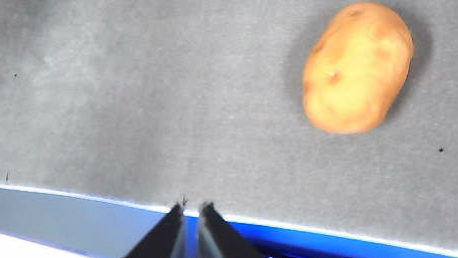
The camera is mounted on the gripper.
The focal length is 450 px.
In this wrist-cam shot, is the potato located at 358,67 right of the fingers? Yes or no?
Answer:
yes
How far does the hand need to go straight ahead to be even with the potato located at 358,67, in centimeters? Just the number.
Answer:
16.3
